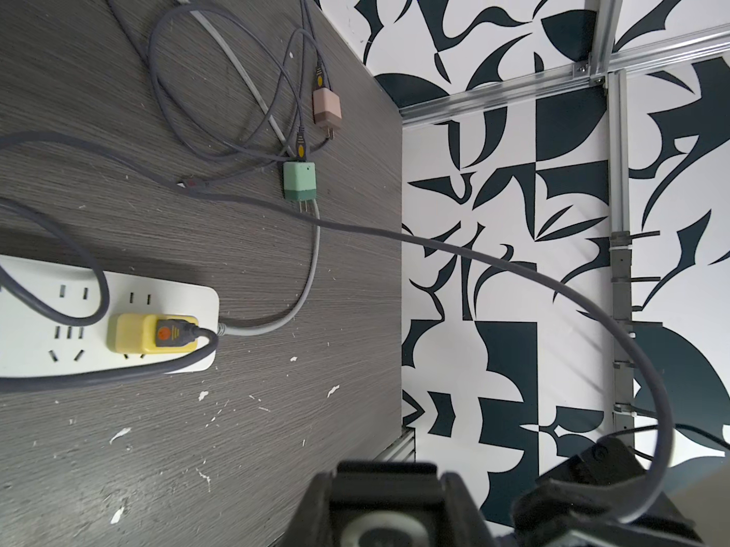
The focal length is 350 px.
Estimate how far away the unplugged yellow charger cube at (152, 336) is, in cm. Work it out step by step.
True span: about 2.5 cm
Edges: (152, 353), (153, 314)
Span in the image = sqrt((153 - 152)^2 + (353 - 314)^2) = 39 px
Depth = focal length * true span / span in the image = 350 * 2.5 / 39 = 22.4 cm
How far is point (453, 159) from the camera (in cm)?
83.7
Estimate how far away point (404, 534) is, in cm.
7.1
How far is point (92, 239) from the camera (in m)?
0.26
